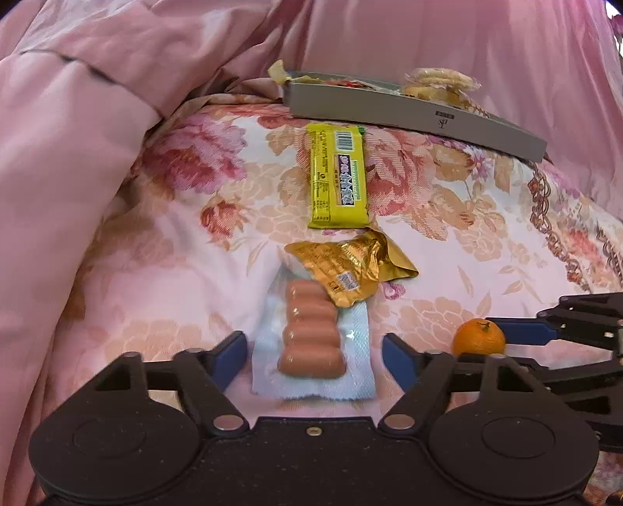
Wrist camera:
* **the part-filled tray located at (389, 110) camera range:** 26.8 cm
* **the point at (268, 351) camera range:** 15.0 cm
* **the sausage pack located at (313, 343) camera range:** 14.5 cm
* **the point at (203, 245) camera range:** 21.9 cm
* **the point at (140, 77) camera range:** 18.9 cm
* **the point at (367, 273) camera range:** 19.7 cm
